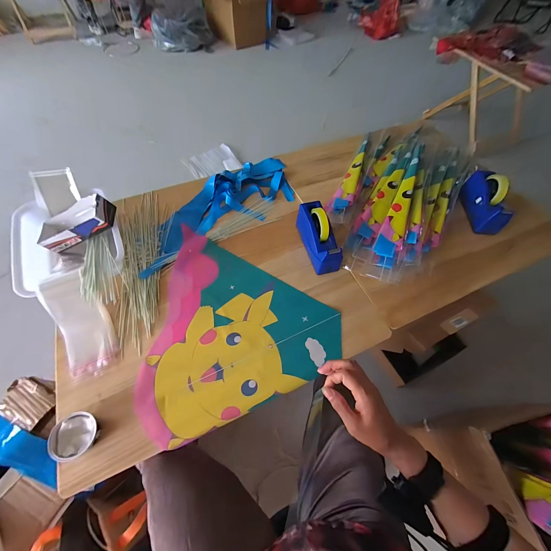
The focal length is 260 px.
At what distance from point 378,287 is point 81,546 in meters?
0.983

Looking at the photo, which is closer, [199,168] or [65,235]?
[65,235]

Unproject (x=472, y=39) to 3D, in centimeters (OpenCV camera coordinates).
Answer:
(139.1, -166.9, 181.4)

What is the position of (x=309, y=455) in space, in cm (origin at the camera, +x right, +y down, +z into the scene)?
(7.9, 42.2, 60.2)

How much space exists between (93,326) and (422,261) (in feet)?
2.998

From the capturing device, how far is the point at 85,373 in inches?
23.17

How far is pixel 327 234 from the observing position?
70.8 cm

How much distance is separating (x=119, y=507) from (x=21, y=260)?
0.724m

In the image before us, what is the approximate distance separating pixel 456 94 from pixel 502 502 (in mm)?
2561

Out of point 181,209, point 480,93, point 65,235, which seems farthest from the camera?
point 480,93

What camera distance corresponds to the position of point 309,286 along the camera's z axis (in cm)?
73.6

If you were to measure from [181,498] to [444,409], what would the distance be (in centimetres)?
142.0

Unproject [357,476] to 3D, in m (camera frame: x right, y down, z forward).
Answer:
(0.163, 0.401, 0.511)

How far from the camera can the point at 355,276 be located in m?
0.756

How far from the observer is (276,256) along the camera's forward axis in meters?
0.798

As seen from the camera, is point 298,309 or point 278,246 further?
point 278,246

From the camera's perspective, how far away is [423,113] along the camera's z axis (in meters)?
2.230

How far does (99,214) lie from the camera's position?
67.1 cm

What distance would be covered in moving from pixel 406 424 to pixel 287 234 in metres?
0.917

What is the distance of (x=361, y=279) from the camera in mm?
742

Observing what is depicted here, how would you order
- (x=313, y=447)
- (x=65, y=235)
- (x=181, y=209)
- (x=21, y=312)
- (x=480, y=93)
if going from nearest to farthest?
1. (x=313, y=447)
2. (x=65, y=235)
3. (x=181, y=209)
4. (x=21, y=312)
5. (x=480, y=93)

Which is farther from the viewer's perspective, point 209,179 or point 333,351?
point 209,179

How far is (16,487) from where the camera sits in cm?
64.2
